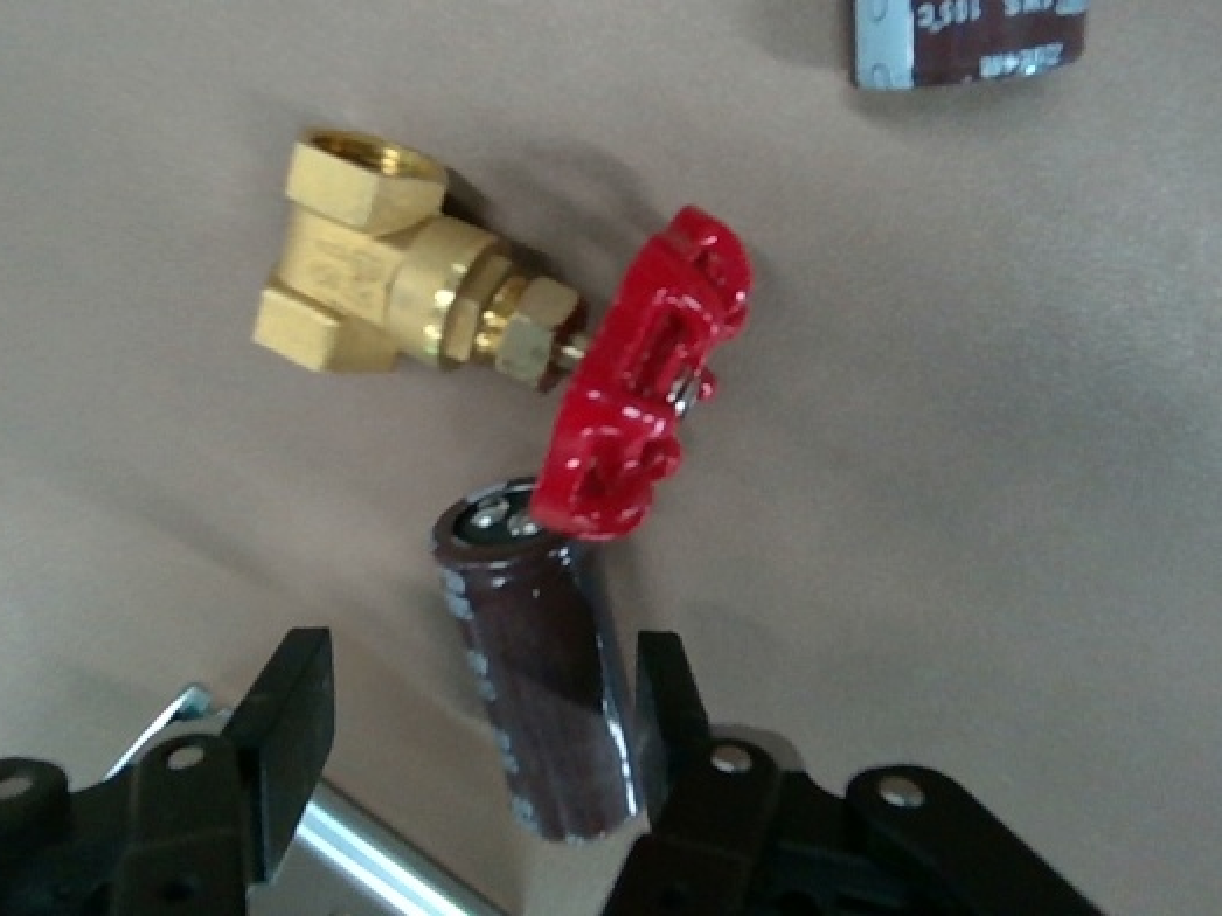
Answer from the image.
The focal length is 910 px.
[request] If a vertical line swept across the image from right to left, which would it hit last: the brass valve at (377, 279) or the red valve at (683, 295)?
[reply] the brass valve
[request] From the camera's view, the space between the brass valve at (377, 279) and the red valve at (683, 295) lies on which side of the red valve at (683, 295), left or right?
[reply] left
